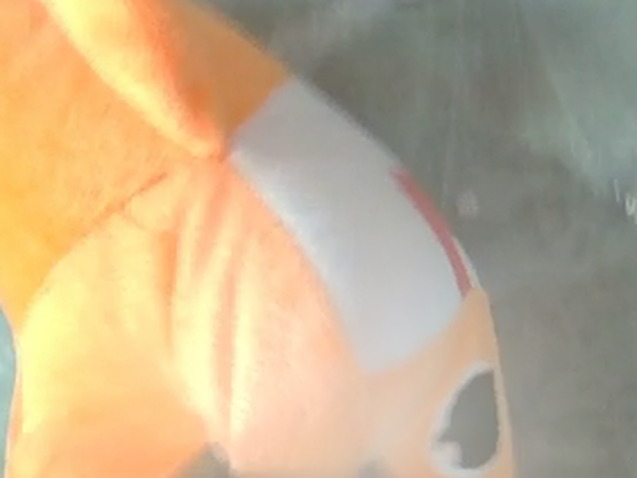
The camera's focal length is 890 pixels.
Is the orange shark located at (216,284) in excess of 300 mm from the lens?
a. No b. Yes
a.

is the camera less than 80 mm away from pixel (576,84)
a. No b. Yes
a.

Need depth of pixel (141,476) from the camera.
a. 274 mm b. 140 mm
b.

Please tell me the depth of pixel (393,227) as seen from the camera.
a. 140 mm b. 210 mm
a.

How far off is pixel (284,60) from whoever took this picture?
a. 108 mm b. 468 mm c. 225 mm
c.

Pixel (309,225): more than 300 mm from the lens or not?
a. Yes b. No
b.

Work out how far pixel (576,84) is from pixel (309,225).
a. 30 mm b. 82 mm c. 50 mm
b.

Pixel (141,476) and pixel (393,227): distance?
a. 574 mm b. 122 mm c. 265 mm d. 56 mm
d.

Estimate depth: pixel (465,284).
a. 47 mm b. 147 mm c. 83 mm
b.

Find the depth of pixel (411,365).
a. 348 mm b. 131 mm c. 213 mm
b.

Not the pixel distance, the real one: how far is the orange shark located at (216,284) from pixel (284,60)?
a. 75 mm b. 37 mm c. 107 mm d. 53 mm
c.

